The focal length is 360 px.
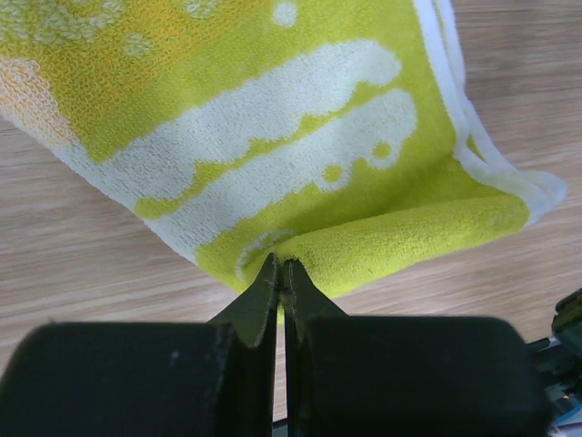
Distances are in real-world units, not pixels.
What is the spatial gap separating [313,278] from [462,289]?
0.136 m

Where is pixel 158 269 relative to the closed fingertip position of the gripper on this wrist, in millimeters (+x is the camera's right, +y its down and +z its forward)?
(-56, 4, 8)

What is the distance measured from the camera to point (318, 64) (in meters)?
0.121

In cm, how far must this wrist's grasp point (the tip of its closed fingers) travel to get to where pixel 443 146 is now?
8.4

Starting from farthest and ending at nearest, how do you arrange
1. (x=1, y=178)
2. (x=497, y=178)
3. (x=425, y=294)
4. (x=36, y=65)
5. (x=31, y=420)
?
(x=425, y=294) > (x=497, y=178) > (x=1, y=178) > (x=36, y=65) > (x=31, y=420)

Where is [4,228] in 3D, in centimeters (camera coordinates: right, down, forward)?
(-10.6, 0.3, 13.0)

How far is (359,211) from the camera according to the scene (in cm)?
15.4

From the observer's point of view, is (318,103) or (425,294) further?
(425,294)

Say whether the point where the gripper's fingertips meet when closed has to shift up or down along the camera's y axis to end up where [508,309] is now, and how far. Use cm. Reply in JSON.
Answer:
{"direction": "down", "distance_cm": 4.6}

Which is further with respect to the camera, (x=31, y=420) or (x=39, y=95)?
(x=39, y=95)

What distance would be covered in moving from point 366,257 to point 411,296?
0.313 feet

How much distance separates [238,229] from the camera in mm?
141

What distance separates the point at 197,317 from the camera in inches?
6.95

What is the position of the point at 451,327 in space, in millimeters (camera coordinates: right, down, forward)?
(15, 10, 34)

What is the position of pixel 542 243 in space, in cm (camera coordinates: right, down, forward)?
(16.2, 1.5, 22.9)

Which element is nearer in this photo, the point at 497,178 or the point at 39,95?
the point at 39,95

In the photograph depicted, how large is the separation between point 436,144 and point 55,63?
13.6cm

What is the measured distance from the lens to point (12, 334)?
0.152 m

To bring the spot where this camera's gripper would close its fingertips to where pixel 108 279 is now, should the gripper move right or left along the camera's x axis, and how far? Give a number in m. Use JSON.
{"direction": "left", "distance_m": 0.076}

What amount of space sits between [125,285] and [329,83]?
0.120 metres

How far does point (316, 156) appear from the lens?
13.8cm

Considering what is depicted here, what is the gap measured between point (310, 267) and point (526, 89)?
0.442 ft

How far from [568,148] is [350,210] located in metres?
0.139

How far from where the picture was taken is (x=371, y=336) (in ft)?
0.110

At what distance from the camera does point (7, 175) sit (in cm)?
12.2

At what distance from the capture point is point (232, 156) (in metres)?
0.128

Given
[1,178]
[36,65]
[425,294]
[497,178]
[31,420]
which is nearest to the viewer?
[31,420]
